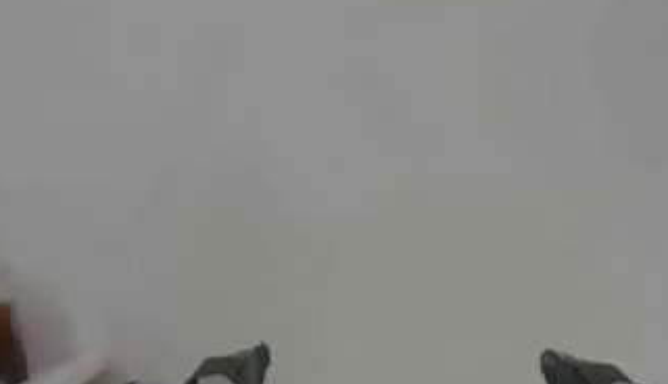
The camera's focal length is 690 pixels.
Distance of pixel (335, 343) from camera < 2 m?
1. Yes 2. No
1
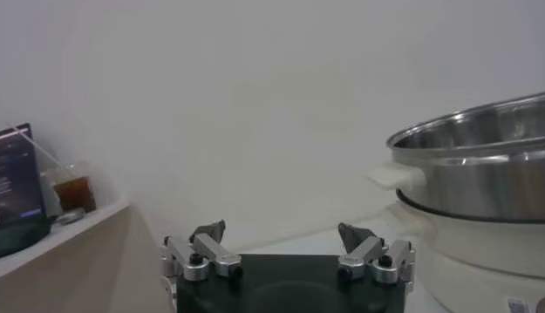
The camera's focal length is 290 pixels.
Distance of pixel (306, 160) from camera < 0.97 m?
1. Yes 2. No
1
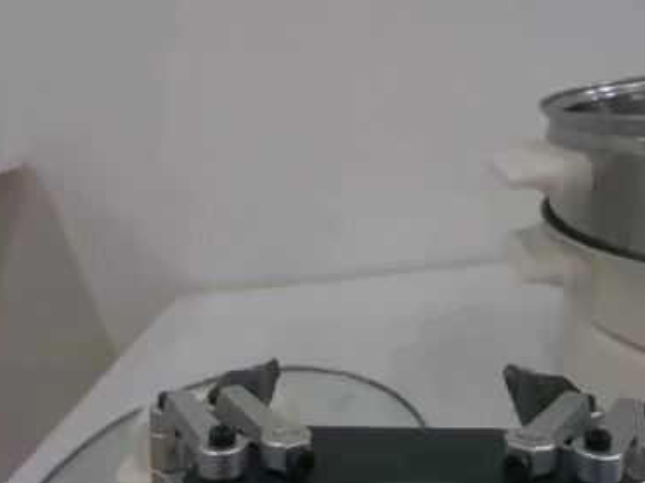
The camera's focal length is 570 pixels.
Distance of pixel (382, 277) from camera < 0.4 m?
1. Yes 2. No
2
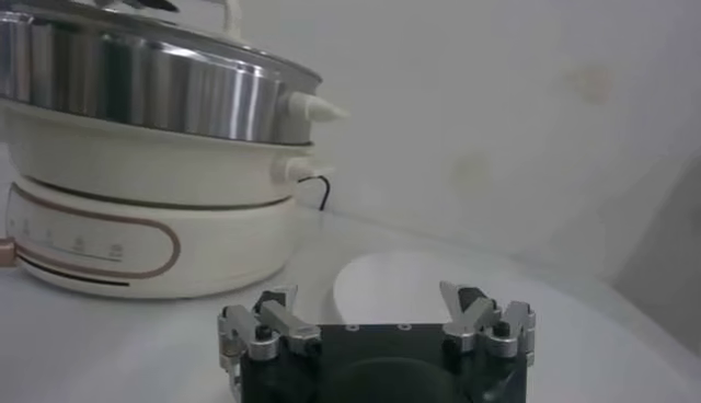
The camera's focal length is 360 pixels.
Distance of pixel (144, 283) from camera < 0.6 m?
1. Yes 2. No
1
